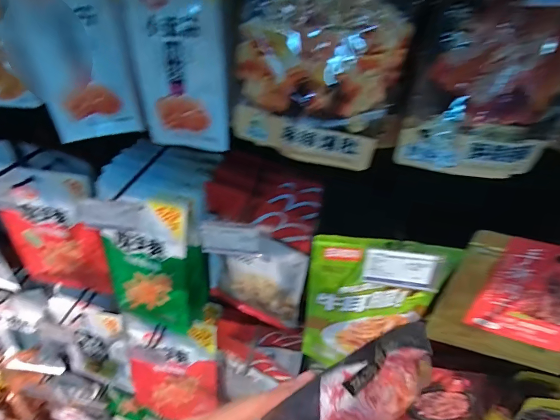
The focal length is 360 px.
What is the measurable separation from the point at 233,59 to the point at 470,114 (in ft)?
0.751

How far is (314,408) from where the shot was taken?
0.202m

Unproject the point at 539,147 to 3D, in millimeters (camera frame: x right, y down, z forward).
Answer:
(249, -58, 384)

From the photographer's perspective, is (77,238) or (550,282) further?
(77,238)

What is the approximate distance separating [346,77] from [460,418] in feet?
2.300

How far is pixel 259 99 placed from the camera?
388 millimetres

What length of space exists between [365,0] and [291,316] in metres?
0.448

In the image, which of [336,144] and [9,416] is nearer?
[336,144]

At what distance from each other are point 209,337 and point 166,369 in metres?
0.134

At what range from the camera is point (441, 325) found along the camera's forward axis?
55.3cm

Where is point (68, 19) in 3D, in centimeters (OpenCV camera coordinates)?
(-22.2, -19.6, 37.6)

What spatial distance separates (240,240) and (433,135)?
22.0cm

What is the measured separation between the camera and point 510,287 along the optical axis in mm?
494

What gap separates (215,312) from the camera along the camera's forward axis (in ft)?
2.481

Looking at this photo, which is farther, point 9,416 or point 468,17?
point 9,416

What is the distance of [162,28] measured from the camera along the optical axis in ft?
1.198

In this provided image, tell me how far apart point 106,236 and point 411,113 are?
0.446 meters

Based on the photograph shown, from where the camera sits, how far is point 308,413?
0.202m

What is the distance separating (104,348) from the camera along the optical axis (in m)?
0.718

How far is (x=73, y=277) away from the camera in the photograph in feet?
2.117

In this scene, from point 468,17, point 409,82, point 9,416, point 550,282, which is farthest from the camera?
point 9,416

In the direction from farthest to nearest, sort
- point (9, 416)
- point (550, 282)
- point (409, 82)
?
point (9, 416) > point (550, 282) > point (409, 82)

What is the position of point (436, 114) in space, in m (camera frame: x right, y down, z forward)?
(0.139, -0.085, 0.353)
